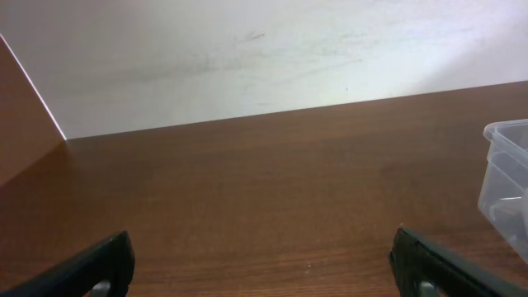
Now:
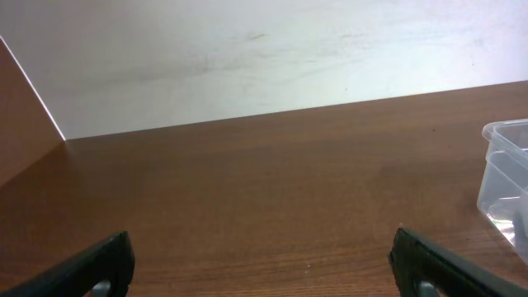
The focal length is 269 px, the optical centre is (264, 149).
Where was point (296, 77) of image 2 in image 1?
[297, 77]
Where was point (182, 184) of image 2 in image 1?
[183, 184]
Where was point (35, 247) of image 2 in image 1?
[36, 247]
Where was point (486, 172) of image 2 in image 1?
[487, 172]
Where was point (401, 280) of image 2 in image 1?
on the gripper
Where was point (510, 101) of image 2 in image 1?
[511, 102]
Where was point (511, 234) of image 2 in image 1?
[513, 235]
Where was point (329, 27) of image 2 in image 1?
[330, 27]
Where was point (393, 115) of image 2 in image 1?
[394, 115]
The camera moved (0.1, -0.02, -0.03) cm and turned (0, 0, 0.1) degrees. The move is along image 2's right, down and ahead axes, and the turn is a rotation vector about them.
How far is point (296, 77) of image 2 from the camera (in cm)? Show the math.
Same point in image 1: (297, 77)
Lens distortion: small
Corrected for the turn = (297, 77) rotated by (0, 0, -0.1) degrees = (297, 77)
Disparity in x = 297 - 296 = 1 px, too small to triangulate
Estimated depth ~ 59.4 cm
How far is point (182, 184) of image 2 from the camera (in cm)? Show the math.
Same point in image 1: (183, 184)
Lens distortion: small
Corrected for the turn = (183, 184) rotated by (0, 0, -0.1) degrees = (183, 184)
Disparity in x = 183 - 182 = 1 px, too small to triangulate
Estimated depth ~ 43.6 cm
